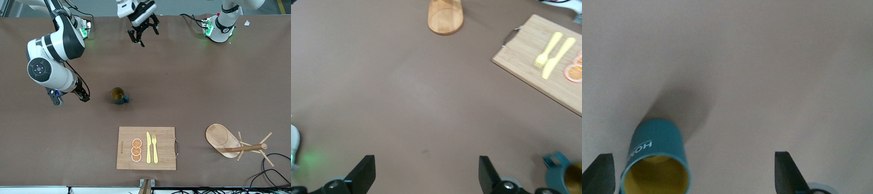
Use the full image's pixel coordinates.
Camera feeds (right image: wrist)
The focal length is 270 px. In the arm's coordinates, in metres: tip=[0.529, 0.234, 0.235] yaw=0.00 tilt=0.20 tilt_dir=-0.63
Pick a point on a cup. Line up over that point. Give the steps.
Cup: pixel (654, 166)
Going straight down, the gripper lands at: (676, 62)
Gap right in the image: about -0.037 m
Gap up in the image: about -0.145 m
Image right, in the arm's axes = (cos(yaw), sin(yaw)) = (cos(0.00), sin(0.00)) = (1.000, 0.000)
Image up, in the arm's axes = (-sin(yaw), cos(yaw)) = (0.000, 1.000)
Move = gap right * image right + gap up * image up = -0.037 * (1.000, 0.000) + (-0.145) * (0.000, 1.000) = (-0.037, -0.145) m
Target = tip + move = (0.529, 0.234) + (-0.037, -0.145) = (0.492, 0.089) m
Distance to move = sqrt((-0.037)^2 + (-0.145)^2) = 0.150 m
Lined up before moving (within 0.02 m)? 0.150 >= 0.02, so no
